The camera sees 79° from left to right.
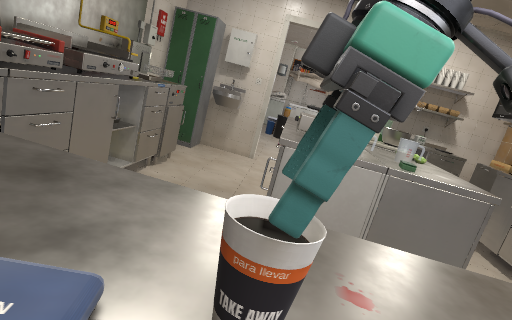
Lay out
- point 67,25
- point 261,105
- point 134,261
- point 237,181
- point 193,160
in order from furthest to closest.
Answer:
1. point 261,105
2. point 193,160
3. point 237,181
4. point 67,25
5. point 134,261

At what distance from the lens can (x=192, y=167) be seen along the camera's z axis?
3.617 m

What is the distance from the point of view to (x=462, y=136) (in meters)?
4.387

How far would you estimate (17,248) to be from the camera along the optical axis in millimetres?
293

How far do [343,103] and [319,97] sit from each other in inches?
400.81

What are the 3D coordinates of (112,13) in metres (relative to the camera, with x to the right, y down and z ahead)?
(-1.354, -1.382, 2.935)

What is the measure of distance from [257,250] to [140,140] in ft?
9.238

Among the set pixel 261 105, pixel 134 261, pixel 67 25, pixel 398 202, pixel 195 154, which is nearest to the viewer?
pixel 134 261

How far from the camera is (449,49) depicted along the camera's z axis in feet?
0.514

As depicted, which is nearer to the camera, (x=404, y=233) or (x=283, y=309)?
(x=283, y=309)

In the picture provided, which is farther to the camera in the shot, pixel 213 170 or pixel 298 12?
pixel 298 12

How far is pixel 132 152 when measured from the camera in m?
2.811

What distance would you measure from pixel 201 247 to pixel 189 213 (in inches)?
3.54

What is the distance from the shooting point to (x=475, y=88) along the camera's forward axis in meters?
4.246

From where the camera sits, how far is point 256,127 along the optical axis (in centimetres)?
472.9

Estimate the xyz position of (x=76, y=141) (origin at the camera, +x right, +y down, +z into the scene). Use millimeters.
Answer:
(-1124, -116, 1949)

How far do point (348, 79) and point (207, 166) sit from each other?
3703mm

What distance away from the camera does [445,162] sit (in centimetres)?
392.5

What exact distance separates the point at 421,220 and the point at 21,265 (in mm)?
1571

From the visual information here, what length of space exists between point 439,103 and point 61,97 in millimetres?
4502

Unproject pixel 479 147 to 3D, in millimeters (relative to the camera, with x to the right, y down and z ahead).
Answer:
(3152, -176, 4388)

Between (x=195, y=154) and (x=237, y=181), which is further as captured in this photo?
(x=195, y=154)

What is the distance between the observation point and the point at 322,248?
1.501ft
